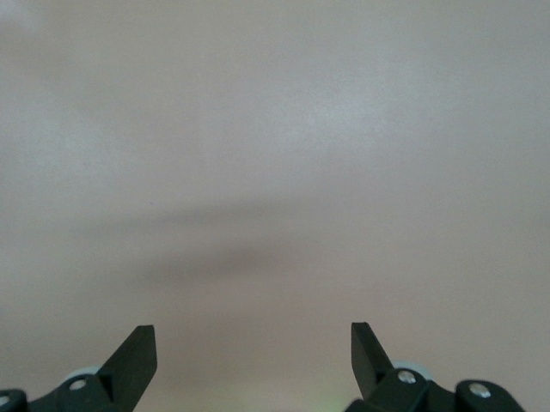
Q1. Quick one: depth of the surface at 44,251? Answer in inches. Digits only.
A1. 25.3

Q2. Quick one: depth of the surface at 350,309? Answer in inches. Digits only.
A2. 25.6

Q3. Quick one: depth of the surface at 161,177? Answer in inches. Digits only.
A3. 24.2

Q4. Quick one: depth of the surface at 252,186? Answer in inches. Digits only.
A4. 24.2

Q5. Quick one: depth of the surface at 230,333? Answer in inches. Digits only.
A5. 26.1

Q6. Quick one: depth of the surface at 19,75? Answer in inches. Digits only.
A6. 23.2

